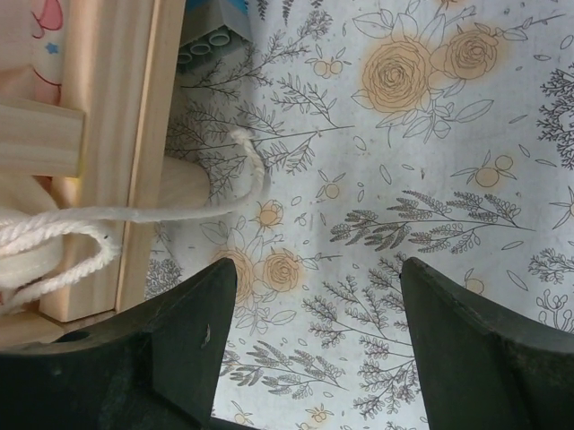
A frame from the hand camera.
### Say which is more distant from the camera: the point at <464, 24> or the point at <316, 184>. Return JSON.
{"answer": "point at <316, 184>"}

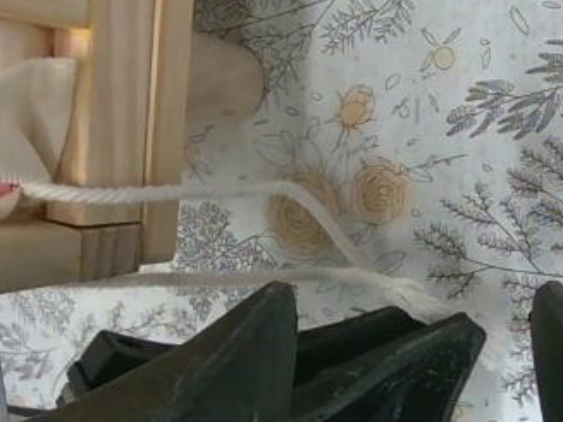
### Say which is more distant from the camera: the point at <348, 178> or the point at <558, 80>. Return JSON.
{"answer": "point at <348, 178>"}

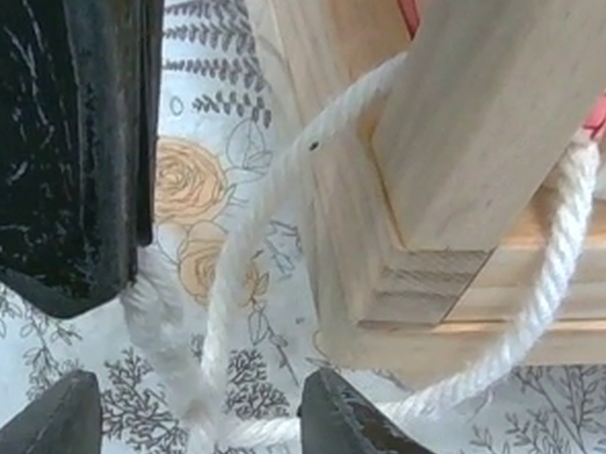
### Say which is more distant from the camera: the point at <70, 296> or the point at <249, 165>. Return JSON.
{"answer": "point at <249, 165>"}

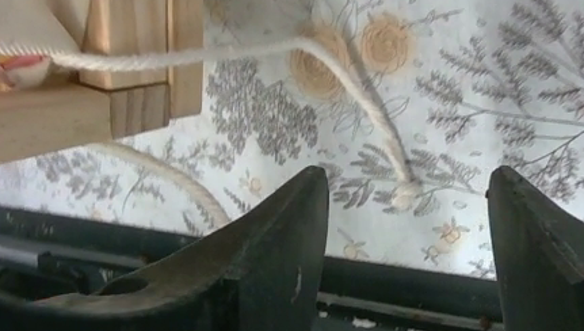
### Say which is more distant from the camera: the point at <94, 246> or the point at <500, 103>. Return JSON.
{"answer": "point at <94, 246>"}

